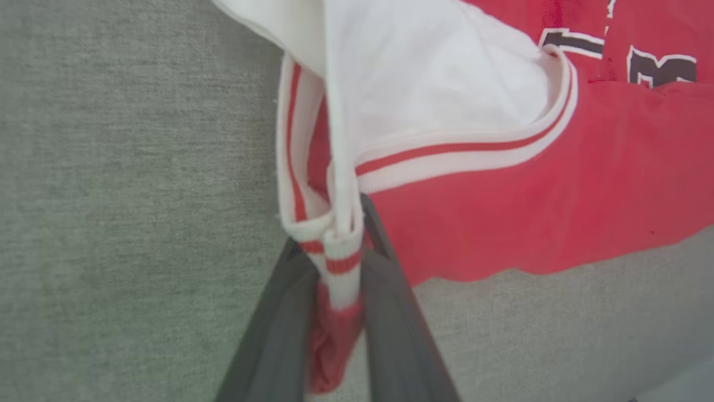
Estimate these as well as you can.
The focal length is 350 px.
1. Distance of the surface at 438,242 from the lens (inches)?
6 in
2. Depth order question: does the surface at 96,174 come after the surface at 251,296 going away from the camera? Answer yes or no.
no
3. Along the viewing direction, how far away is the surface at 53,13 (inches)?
4 in
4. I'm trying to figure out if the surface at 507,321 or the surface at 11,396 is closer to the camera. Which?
the surface at 11,396
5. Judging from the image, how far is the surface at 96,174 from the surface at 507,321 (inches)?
7 in
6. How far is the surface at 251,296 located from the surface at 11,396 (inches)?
3 in
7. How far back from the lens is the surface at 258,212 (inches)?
5 in
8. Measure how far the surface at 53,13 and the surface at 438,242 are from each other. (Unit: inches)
6 in
